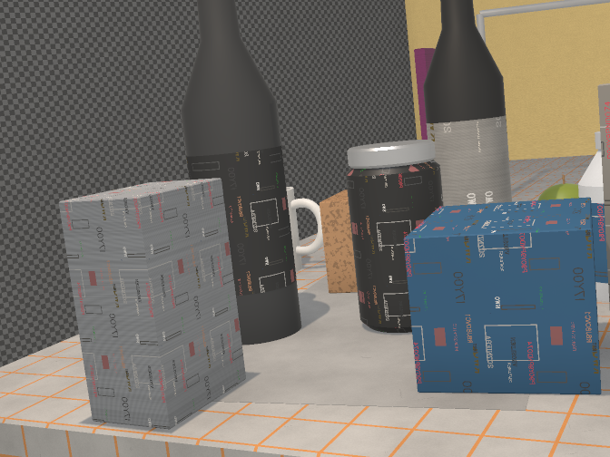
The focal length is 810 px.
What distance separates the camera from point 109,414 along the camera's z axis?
50.1 cm

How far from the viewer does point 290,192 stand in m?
0.893

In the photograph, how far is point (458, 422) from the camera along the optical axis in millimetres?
444

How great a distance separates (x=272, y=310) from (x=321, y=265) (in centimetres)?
28.8

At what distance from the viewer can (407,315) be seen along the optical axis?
614 millimetres

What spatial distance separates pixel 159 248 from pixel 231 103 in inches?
6.81

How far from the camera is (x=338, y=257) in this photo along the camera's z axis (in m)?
0.770

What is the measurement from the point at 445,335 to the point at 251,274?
194 mm

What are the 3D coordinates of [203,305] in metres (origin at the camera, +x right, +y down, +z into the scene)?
(-0.064, 0.048, 0.514)

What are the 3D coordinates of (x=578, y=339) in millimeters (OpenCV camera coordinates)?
(155, 63, 458)

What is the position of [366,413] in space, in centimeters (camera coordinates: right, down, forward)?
(3.6, 10.7, 47.3)

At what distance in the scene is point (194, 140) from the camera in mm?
624

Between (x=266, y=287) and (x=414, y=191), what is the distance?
13.7cm

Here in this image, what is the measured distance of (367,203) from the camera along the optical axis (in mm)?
611

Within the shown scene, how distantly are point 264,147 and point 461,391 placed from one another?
24.6cm

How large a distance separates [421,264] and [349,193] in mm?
159

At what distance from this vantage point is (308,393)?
1.693ft

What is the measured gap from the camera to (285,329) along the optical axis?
2.119ft
